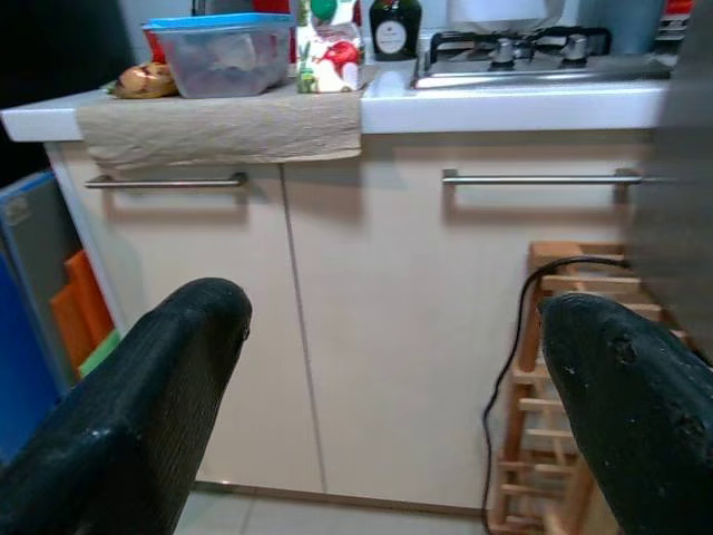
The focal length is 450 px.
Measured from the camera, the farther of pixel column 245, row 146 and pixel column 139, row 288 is pixel column 139, row 288.
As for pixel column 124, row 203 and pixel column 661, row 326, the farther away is pixel column 124, row 203.
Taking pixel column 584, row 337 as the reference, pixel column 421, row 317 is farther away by 51.0 cm.
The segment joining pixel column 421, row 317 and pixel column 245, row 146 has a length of 30.6 cm.
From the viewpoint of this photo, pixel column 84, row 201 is 58.3 cm away.
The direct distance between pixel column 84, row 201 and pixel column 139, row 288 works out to 13.7 cm.
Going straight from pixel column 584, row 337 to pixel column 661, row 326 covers 1.3 cm.
